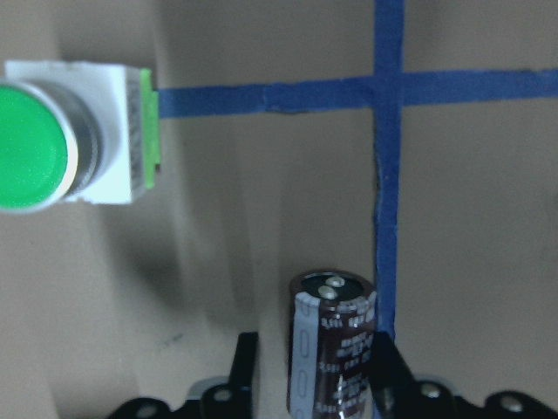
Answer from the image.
Report the point-to-point distance between the spot at (x=316, y=333) and the spot at (x=541, y=13). [millimeters] A rough figure will do.
=> Around 130 millimeters, point to point.
I need to know if the spot at (x=452, y=50) is closer than 310 millimeters to the camera. Write 1 for yes and 0 for no.
=> 1
Tell me the distance between the camera and the spot at (x=320, y=37). [millimeters] A rough figure will do.
=> The camera is 133 millimeters from the spot at (x=320, y=37).
How far off is the spot at (x=241, y=241) from whoever took this picture? [millimeters] A rough figure will do.
=> Maybe 151 millimeters.
What's the camera depth reading for the spot at (x=316, y=333)? [millimeters] A rough figure will do.
=> 134 millimeters, roughly.
